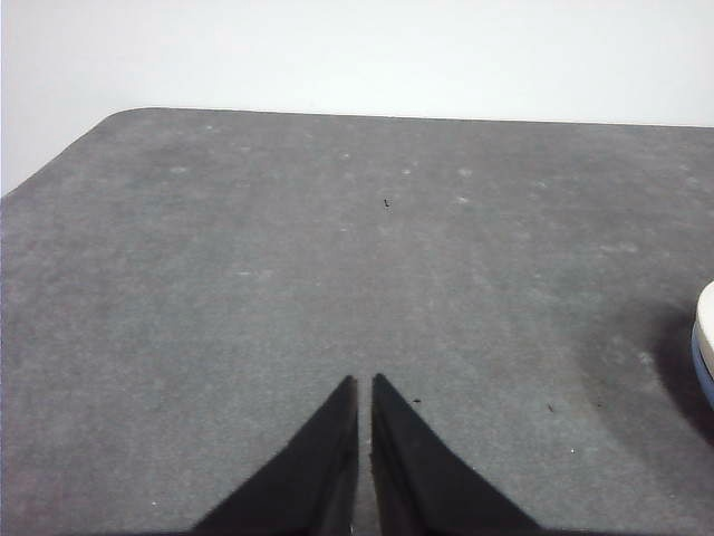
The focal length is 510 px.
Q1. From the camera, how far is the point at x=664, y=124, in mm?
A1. ~742 mm.

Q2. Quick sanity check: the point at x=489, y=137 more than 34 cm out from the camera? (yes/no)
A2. Yes.

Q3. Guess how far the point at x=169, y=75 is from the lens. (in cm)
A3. ~67.0 cm.

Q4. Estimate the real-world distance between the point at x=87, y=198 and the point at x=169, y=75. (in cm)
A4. ~28.1 cm.

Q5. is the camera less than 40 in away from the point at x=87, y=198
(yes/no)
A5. Yes.

